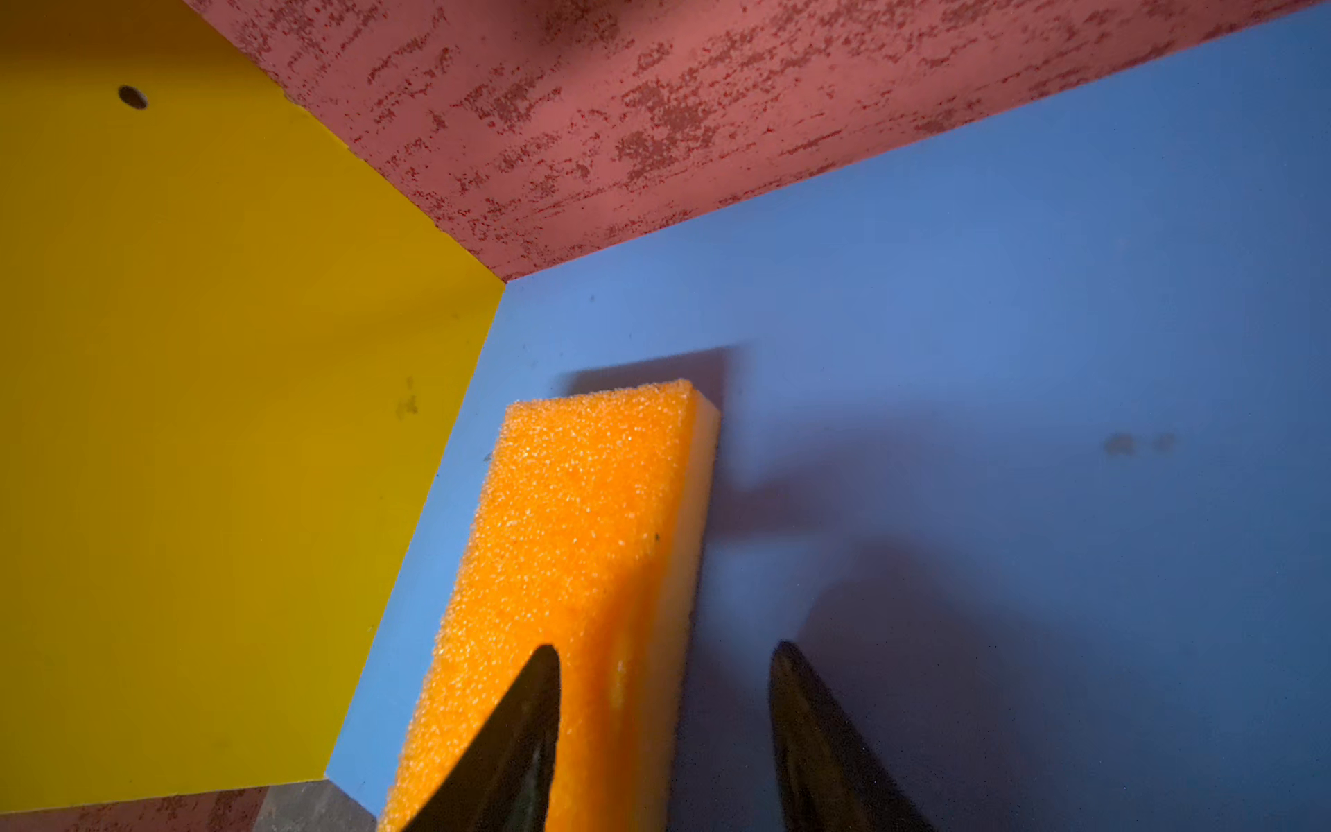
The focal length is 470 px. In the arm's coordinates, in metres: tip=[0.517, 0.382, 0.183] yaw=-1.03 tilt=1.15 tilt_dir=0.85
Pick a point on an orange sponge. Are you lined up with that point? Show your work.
Orange sponge: at (576, 518)
Where the gripper would land, going straight down: (667, 674)
Offset right in the image: about -0.022 m
Offset up in the image: about 0.034 m
Image right, in the arm's axes = (cos(yaw), sin(yaw)) = (cos(-1.03), sin(-1.03)) = (0.515, -0.857)
Image up, in the arm's axes = (-sin(yaw), cos(yaw)) = (0.857, 0.515)
Move = offset right * image right + offset up * image up = -0.022 * (0.515, -0.857) + 0.034 * (0.857, 0.515) = (0.018, 0.036) m
New position = tip + move = (0.517, 0.382) + (0.018, 0.036) = (0.535, 0.418) m
Length of the move = sqrt(0.018^2 + 0.036^2) = 0.040 m
Lined up (within 0.02 m)? 0.040 >= 0.02, so no
